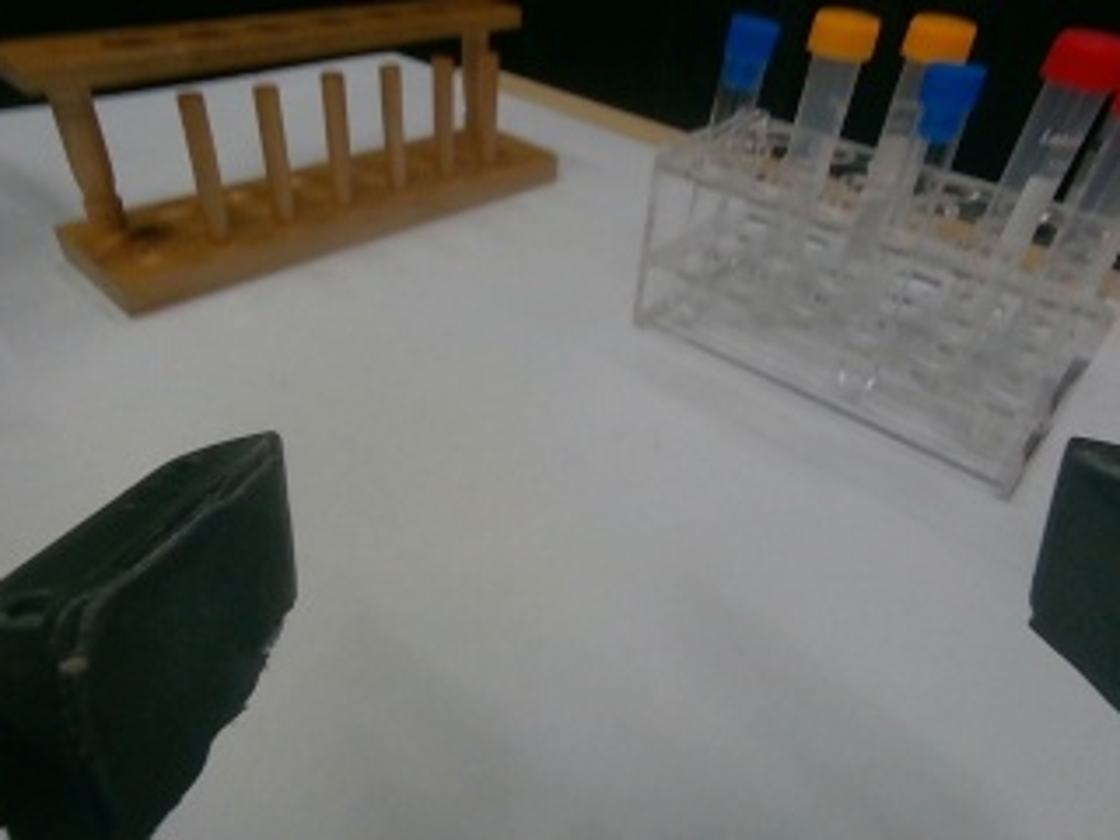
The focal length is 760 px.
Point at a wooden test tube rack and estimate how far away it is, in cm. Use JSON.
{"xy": [159, 253], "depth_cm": 30.7}
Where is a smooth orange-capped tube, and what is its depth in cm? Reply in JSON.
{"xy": [946, 40], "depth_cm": 24.8}
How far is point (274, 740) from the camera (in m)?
0.166
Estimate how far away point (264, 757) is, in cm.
16.2
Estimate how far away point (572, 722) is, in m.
0.174
